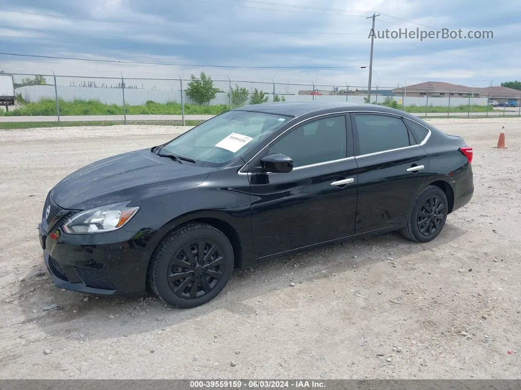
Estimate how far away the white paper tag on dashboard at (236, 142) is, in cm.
426.2
